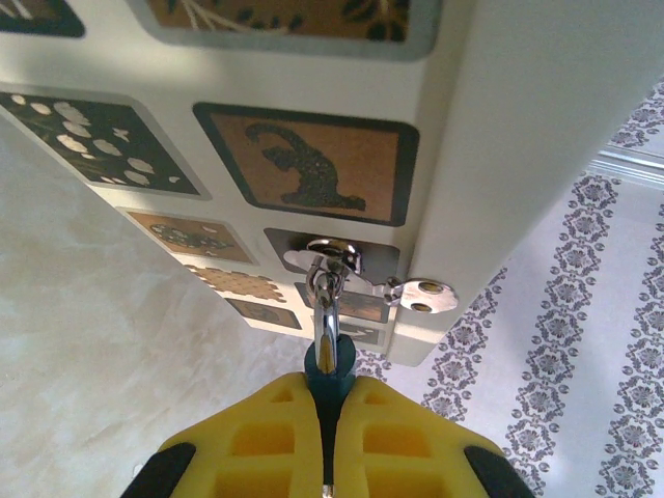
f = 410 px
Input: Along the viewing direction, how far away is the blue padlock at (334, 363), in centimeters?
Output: 8.1 centimeters from the camera.
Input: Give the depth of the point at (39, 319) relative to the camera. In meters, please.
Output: Close to 0.116 meters.
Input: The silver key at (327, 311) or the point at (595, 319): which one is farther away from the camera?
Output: My answer is the point at (595, 319).
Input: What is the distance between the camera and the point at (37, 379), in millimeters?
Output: Somewhere near 121 millimeters.
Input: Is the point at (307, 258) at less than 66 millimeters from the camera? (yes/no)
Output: no
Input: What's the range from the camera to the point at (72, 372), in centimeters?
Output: It's about 13.4 centimeters away.
